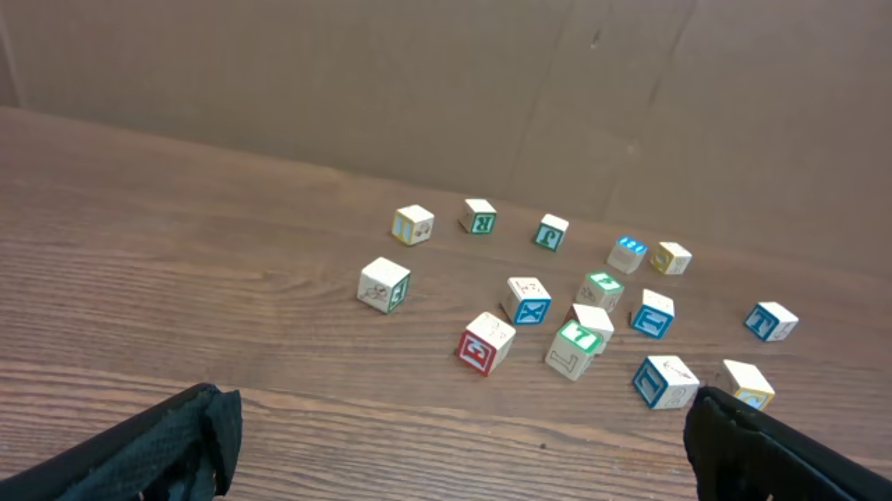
[request] you're the gripper. is the pale wooden cube located at (413, 220) less than 500 mm from your fingertips?
[reply] Yes
[request] Give the lateral move that would center the gripper on the block located at (664, 382).
[reply] Right by 163 mm
